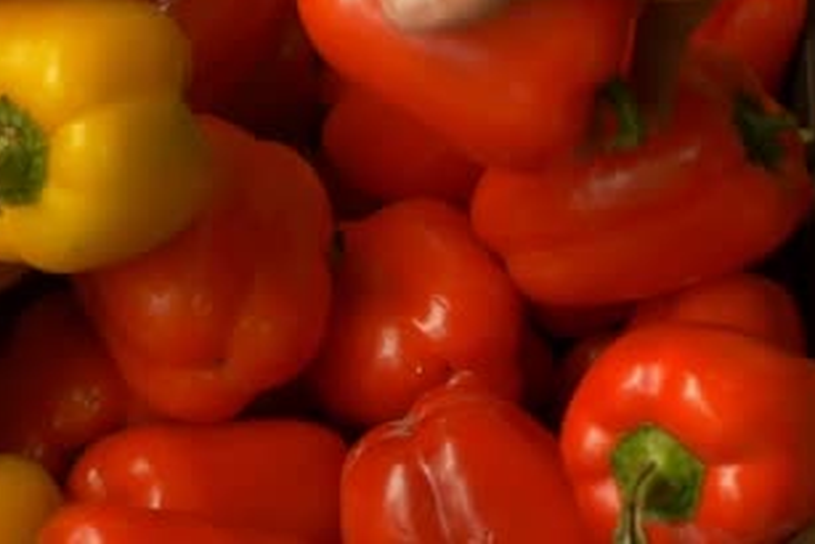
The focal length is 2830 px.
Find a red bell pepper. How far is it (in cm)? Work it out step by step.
Pixel: (654, 197)
Edges: (503, 258), (800, 141)
Size in pixels = sqrt((800 - 503)^2 + (258 - 141)^2) = 319 px
Actual size: about 9.3 cm
Distance from the camera = focal length * actual size / size in pixels = 2830 * 9.3 / 319 = 82.5 cm
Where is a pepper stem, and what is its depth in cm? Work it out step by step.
Pixel: (1, 157)
Edges: (1, 96), (1, 213)
Size in pixels = 213 - 96 = 117 px
Actual size: about 3.3 cm
Distance from the camera = focal length * actual size / size in pixels = 2830 * 3.3 / 117 = 79.8 cm
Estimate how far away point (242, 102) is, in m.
0.943
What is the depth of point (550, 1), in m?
0.724
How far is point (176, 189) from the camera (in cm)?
80.4
